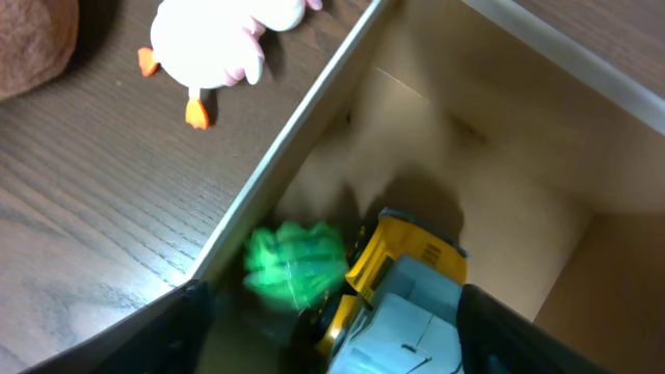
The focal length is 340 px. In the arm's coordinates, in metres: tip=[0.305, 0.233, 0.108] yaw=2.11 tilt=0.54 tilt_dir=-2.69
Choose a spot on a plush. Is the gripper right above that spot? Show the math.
Plush: at (37, 21)
Going straight down, the gripper lands at: (322, 271)
Offset right in the picture ≈ -0.143 m
Offset up in the picture ≈ 0.123 m
Picture right, in the arm's axes = (cos(yaw), sin(yaw)) = (cos(2.11), sin(2.11)) = (-0.513, 0.858)
Picture up, in the arm's axes = (-sin(yaw), cos(yaw)) = (-0.858, -0.513)
Move = offset right · picture right + offset up · picture up = -0.143 · (-0.513, 0.858) + 0.123 · (-0.858, -0.513) = (-0.032, -0.186) m
Target = tip + move = (0.305, 0.233) + (-0.032, -0.186) = (0.273, 0.047) m
Length of the move = √((-0.032)² + (-0.186)²) = 0.189 m
Lined up (within 0.02 m)? 0.189 ≥ 0.02, so no
